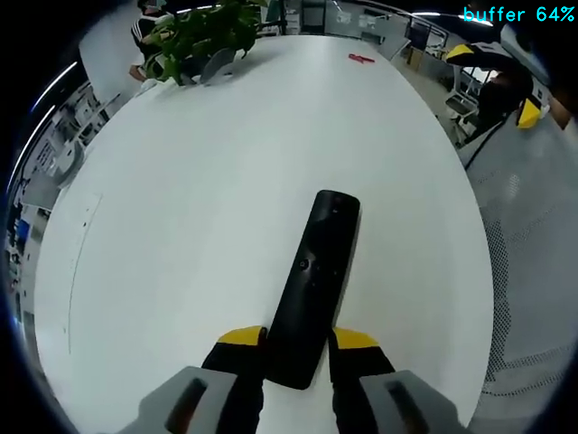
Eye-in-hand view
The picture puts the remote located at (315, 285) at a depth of 0.119 metres.
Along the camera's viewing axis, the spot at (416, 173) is 0.187 metres out.
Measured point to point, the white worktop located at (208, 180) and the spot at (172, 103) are 0.344 metres apart.
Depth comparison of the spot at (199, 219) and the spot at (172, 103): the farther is the spot at (172, 103).
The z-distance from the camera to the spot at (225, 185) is 0.180 metres.
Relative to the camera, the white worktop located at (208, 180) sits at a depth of 0.184 metres.
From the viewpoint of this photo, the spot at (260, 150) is 0.200 metres away.
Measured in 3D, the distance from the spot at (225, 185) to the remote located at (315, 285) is 0.133 metres.
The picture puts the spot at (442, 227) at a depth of 0.157 metres.
